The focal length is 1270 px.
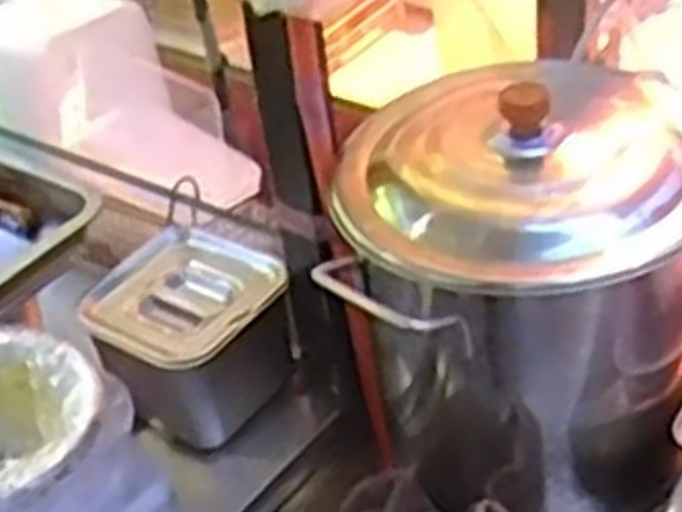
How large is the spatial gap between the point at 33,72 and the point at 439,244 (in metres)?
0.512

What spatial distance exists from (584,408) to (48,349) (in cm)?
39.9

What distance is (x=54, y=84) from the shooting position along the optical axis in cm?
117.3

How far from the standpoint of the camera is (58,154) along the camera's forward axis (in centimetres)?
117.1

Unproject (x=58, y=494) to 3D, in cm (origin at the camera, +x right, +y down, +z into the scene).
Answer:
(-19.5, 16.5, 87.1)

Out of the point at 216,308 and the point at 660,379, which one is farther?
the point at 216,308

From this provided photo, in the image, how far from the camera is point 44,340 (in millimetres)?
963

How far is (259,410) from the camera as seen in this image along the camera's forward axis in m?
1.062

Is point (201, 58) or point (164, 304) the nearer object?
point (164, 304)

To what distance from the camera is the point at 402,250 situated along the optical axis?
81.6 cm

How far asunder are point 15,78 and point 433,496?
1.907 ft

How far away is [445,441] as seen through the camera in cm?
91.7

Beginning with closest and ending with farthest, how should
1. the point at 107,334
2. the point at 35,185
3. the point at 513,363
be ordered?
the point at 513,363 → the point at 107,334 → the point at 35,185

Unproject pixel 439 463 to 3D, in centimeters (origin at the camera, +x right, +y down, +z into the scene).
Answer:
(7.3, 15.4, 92.8)

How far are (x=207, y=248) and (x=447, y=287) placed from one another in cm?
31.5

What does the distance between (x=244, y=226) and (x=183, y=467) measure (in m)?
0.212

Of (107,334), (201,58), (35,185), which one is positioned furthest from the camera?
(201,58)

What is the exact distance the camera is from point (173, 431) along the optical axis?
3.356 ft

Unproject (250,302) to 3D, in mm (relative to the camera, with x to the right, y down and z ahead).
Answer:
(-71, 36, 994)

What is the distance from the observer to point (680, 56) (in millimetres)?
1178

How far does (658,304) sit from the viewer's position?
2.772ft

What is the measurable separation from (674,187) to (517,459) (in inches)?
8.75

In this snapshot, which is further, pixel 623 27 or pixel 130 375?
pixel 623 27
